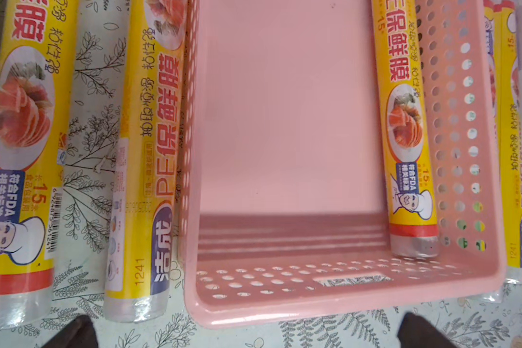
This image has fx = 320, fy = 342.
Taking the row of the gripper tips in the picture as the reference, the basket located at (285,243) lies above it.
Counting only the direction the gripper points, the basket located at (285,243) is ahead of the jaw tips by 5.6 in.
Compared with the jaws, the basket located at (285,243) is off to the right.
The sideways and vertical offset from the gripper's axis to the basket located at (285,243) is 1.0 in right and 4.1 in down.
